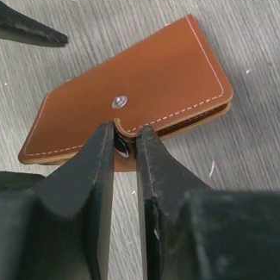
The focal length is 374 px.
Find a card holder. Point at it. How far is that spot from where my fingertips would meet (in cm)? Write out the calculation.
Where the fingertips would meet: at (124, 133), depth ≈ 14.9 cm
Card holder: at (150, 88), depth ≈ 18.4 cm
Forward = object depth - fingertip depth = 18.4 - 14.9 = 3.5 cm
Right of the fingertips ≈ 1.2 cm
Down from the fingertips ≈ -1.8 cm
Straight-line distance = sqrt(forward^2 + right^2 + down^2) = sqrt(3.5^2 + 1.2^2 + (-1.8)^2) = 4.1 cm
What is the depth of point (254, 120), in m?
0.215
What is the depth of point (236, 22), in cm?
21.8
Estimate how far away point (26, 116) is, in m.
0.257
